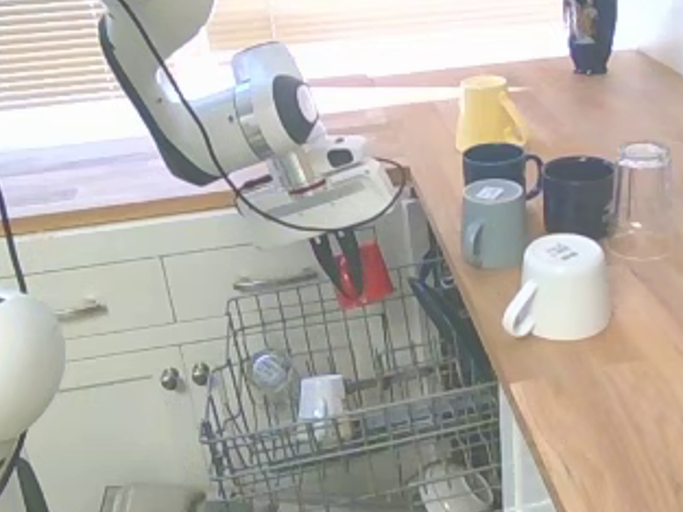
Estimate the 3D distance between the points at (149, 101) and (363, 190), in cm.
30.1
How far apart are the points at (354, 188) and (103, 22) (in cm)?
37.8
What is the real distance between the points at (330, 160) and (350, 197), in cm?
5.9
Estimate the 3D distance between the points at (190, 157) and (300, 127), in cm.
12.8
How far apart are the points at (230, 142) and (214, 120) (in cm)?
3.0
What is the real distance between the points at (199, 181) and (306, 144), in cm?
14.1
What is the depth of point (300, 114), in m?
0.987
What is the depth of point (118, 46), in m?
0.837
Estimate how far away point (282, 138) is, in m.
0.983
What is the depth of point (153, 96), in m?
0.906
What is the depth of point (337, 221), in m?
1.123
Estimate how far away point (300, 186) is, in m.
1.100
